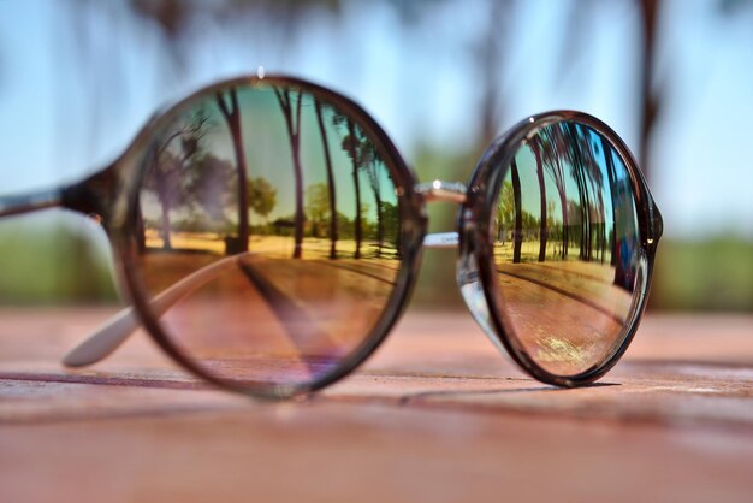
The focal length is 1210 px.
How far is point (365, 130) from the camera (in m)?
0.190
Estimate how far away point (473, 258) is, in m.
0.183
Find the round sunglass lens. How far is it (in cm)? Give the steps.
Location: (266, 235)
Opposite edges: (256, 86), (278, 386)
Apparent size = √((278 - 256)² + (386 - 86)²) = 301 px
Physical size ≈ 5.0 cm
Distance from the camera = focal length · physical size / apparent size = 1210 · 5.0 / 301 = 20.1 cm
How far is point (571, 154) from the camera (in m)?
0.204
